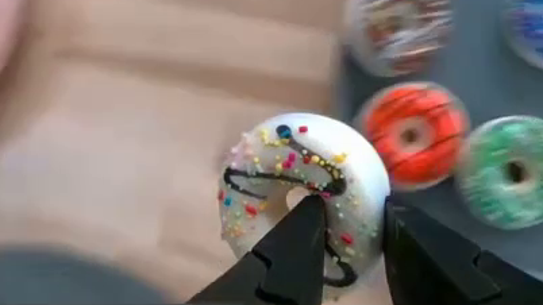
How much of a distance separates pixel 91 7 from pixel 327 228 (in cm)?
22.7

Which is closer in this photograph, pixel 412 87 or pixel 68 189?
pixel 412 87

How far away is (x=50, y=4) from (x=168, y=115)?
10.4 cm

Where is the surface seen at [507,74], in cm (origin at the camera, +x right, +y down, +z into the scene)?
(11.4, -3.8, 20.1)

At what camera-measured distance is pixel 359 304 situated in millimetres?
220

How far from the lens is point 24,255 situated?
0.27 m

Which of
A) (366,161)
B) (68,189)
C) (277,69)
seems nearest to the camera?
(366,161)

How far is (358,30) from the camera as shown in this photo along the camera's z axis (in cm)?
20.6

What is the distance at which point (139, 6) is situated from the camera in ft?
0.84

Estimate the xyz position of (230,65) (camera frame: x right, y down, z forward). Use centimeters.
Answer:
(-2.2, -4.8, 24.2)

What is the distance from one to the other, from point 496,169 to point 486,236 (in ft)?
0.12

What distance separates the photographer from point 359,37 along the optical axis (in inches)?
8.08

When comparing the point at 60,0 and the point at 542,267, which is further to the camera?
the point at 60,0

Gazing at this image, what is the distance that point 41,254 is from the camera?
10.51 inches

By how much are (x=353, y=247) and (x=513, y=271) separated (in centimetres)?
4.0

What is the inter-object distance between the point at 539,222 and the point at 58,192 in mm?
253

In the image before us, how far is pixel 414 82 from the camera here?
0.21m

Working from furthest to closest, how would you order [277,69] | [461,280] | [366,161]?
[277,69], [366,161], [461,280]

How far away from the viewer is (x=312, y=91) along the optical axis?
229mm

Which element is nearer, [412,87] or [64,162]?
[412,87]

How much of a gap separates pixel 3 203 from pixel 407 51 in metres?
0.25

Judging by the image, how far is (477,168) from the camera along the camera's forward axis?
187 mm

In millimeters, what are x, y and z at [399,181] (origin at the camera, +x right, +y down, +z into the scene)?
(58, 13, 194)
